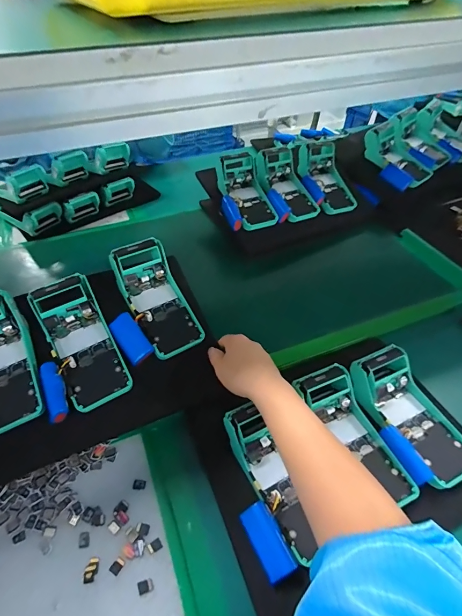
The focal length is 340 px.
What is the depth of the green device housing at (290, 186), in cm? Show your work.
Edge pixels: (266, 148), (301, 221)
Physical size ≈ 17.2 cm
Size in pixels = √((301 − 266)² + (221 − 148)²) = 81 px
Depth = focal length × physical size ÷ size in pixels = 340 × 17.2 ÷ 81 = 72.2 cm
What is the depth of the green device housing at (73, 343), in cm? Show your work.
Edge pixels: (52, 283), (106, 403)
Physical size ≈ 17.4 cm
Size in pixels = √((106 − 52)² + (403 − 283)²) = 132 px
Depth = focal length × physical size ÷ size in pixels = 340 × 17.4 ÷ 132 = 44.8 cm
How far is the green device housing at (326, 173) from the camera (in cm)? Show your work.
Edge pixels: (309, 141), (338, 214)
Physical size ≈ 17.4 cm
Size in pixels = √((338 − 309)² + (214 − 141)²) = 79 px
Depth = focal length × physical size ÷ size in pixels = 340 × 17.4 ÷ 79 = 74.9 cm
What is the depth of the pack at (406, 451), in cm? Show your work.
Edge pixels: (385, 426), (428, 482)
Physical size ≈ 8.7 cm
Size in pixels = √((428 − 385)² + (482 − 426)²) = 71 px
Depth = focal length × physical size ÷ size in pixels = 340 × 8.7 ÷ 71 = 41.7 cm
